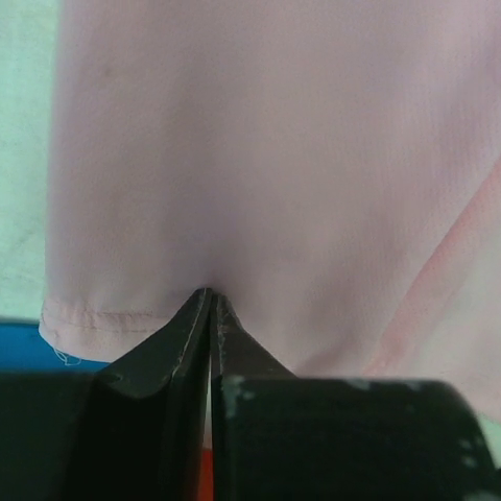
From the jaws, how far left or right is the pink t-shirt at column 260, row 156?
15 mm to the right
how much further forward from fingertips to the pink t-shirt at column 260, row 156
18 mm
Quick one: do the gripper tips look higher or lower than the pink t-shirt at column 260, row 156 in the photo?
lower
